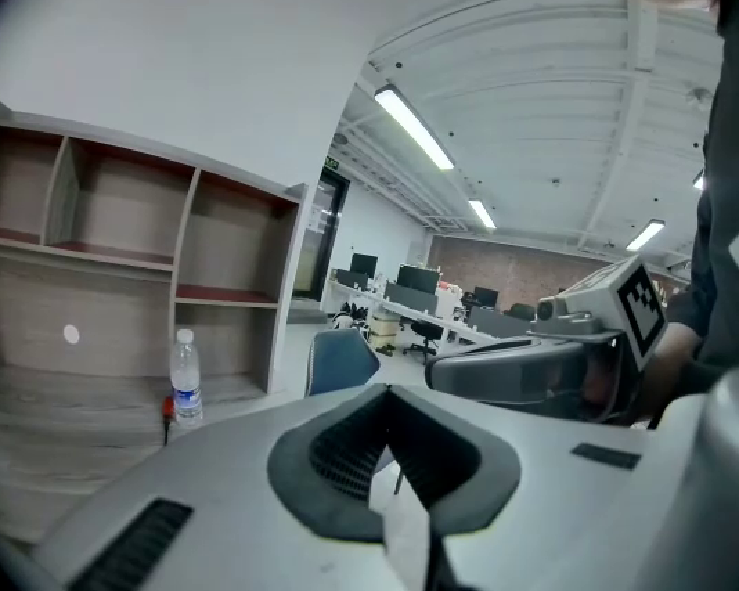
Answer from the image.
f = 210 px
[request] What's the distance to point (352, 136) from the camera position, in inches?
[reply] 89.9 inches
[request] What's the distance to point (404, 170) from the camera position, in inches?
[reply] 115.7 inches
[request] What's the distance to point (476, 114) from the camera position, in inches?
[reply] 59.1 inches
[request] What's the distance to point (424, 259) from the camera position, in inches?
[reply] 212.4 inches
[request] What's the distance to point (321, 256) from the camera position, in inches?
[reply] 150.2 inches
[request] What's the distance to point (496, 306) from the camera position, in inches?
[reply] 172.2 inches
